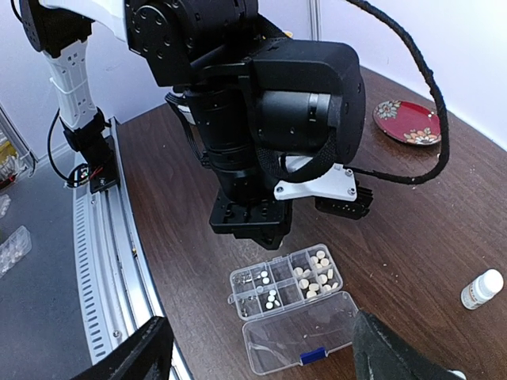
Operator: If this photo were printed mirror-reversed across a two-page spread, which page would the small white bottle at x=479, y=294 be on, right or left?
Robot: left
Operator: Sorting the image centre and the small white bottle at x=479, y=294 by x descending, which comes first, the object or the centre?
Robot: the object
